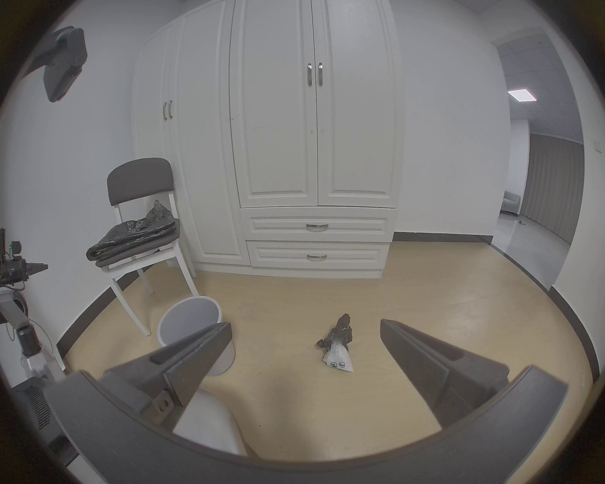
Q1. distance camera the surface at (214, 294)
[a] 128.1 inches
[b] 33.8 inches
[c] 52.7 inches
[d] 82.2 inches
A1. b

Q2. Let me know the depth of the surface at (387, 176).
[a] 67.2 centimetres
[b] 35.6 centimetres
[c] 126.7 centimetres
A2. a

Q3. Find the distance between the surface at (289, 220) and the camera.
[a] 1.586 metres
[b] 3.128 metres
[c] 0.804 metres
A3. c

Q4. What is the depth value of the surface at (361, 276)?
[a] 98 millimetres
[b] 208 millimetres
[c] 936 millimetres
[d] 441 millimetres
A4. c

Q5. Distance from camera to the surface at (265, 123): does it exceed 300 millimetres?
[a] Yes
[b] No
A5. a

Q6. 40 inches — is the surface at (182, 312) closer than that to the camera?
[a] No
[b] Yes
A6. b

